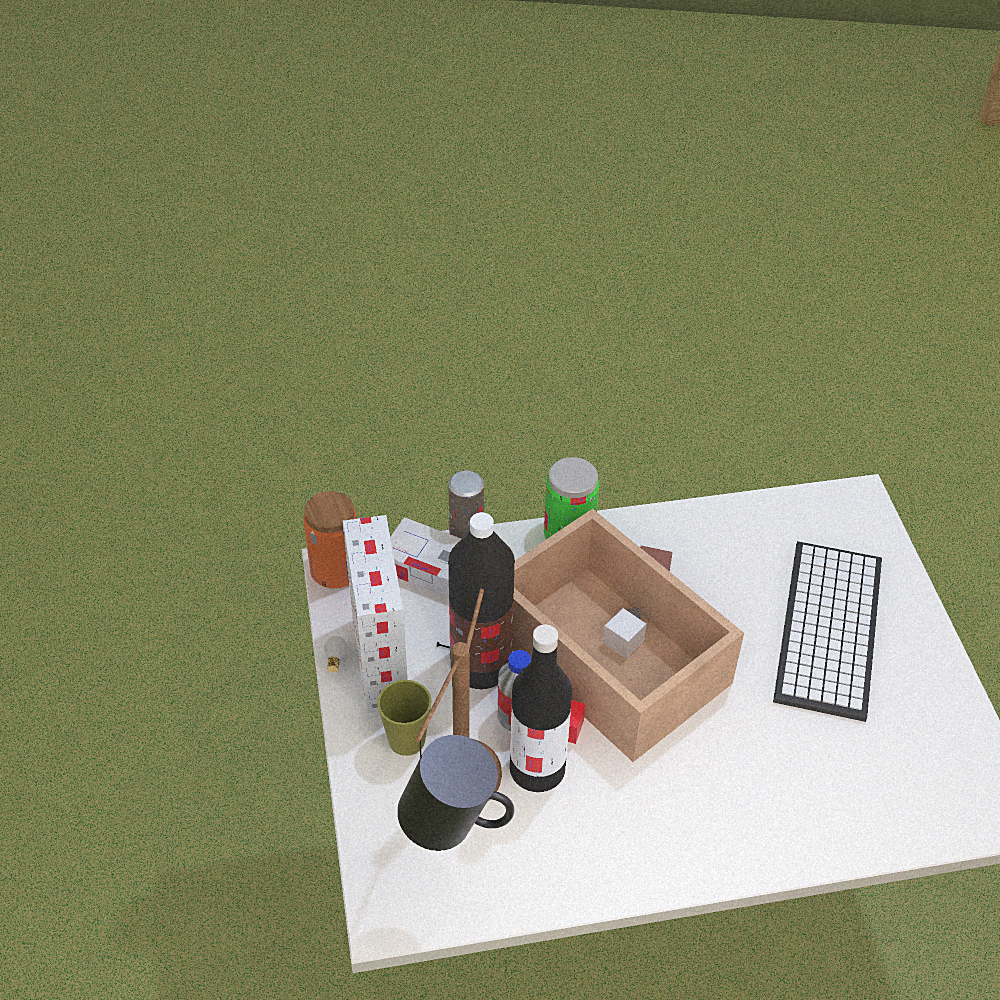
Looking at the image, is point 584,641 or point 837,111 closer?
point 584,641

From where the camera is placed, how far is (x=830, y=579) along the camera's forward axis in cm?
215.8

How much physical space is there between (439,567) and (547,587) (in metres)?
0.16

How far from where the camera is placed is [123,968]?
2571 mm

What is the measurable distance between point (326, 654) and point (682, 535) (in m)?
0.59

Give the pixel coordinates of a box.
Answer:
[375,605]

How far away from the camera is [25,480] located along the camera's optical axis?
336.5 centimetres

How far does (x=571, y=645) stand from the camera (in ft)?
6.37

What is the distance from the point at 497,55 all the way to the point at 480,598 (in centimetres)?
324.6

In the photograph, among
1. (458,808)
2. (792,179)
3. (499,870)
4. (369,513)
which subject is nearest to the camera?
(458,808)

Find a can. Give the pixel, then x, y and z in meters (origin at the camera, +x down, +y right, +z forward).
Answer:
(464,501), at (0.002, -0.052, 2.116)

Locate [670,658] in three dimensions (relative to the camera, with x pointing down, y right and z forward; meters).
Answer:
(0.229, 0.246, 2.074)

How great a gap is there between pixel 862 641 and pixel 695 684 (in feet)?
0.97

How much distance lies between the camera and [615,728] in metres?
1.95

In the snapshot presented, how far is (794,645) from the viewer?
2.08m

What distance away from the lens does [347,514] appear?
206.6 centimetres

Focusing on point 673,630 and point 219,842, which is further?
point 219,842

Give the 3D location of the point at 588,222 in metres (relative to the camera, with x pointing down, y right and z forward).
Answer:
(-0.785, 0.250, 4.059)

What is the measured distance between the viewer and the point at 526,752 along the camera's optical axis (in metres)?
1.86
